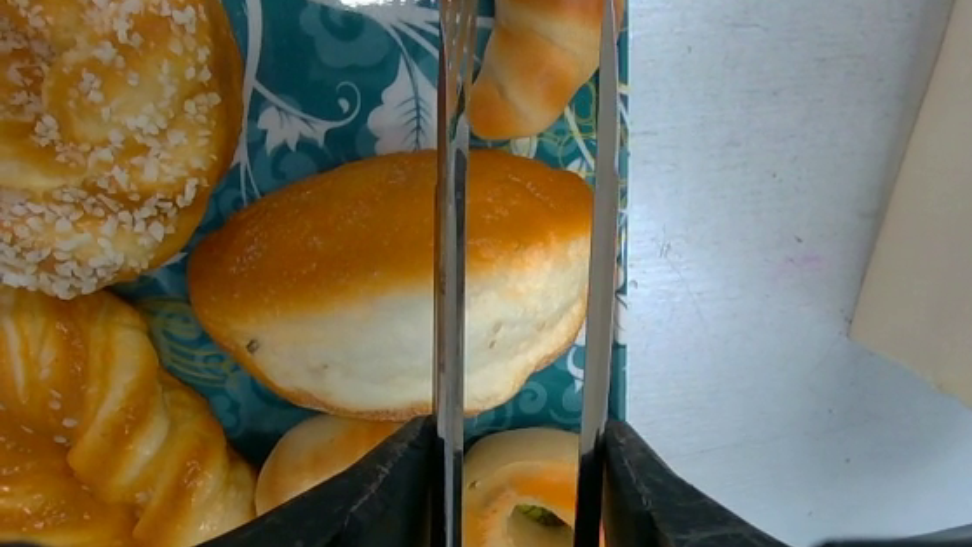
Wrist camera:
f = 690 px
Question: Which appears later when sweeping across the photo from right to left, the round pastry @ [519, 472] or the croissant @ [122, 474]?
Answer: The croissant.

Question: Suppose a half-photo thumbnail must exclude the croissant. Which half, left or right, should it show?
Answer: Right.

